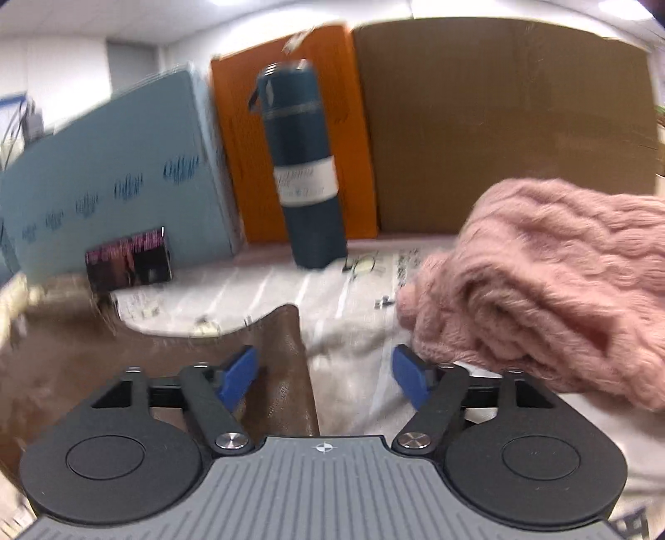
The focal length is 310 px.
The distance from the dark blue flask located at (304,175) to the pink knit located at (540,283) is 24 cm.
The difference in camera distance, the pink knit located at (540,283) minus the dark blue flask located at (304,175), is -18 cm.
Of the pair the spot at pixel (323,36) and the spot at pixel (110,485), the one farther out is the spot at pixel (323,36).
